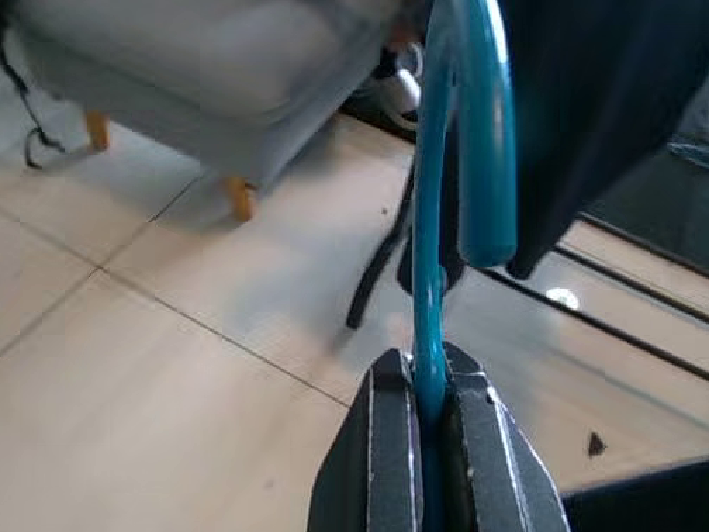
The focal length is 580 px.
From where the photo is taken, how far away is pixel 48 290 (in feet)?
3.099

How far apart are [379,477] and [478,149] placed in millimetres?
41

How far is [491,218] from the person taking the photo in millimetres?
66

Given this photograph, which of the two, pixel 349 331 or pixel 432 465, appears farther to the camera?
pixel 349 331

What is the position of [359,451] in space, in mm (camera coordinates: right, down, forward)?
(1, 24, 73)

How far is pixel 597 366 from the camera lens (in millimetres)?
900

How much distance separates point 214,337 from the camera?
0.896 metres

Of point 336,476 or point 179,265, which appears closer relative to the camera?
point 336,476

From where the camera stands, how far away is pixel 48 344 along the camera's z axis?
88.9cm

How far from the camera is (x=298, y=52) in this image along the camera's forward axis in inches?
33.84

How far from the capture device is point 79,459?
0.793 metres

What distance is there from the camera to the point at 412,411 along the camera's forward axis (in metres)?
0.079

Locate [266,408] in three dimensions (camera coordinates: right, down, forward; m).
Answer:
(-0.128, 0.209, 0.831)

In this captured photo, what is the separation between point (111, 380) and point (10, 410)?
0.143 meters

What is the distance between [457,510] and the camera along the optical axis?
6.8 cm

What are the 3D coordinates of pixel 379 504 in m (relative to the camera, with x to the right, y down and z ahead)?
(0.003, 0.028, 0.065)

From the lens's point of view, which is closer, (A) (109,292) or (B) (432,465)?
(B) (432,465)

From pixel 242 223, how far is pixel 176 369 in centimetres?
30.9

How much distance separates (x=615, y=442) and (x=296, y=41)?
76.5cm

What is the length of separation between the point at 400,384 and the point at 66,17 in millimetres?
961
